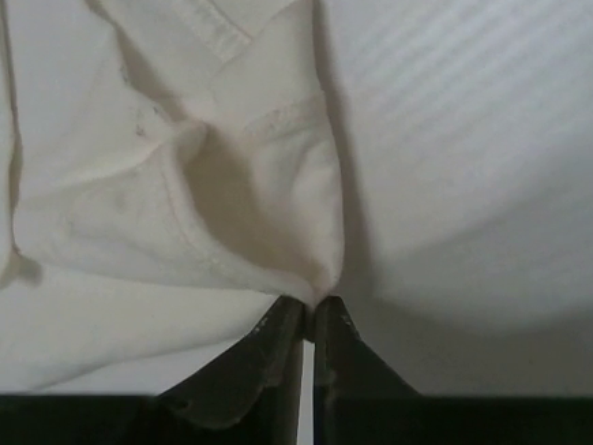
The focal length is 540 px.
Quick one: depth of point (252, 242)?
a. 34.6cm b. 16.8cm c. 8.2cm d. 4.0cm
b. 16.8cm
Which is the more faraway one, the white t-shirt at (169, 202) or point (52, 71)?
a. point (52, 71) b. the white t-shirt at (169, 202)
a. point (52, 71)
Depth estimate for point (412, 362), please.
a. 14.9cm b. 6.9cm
a. 14.9cm
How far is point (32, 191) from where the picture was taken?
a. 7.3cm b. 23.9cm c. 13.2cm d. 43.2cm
b. 23.9cm
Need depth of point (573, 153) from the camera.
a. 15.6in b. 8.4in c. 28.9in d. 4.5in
d. 4.5in
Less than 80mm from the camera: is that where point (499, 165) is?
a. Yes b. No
b. No
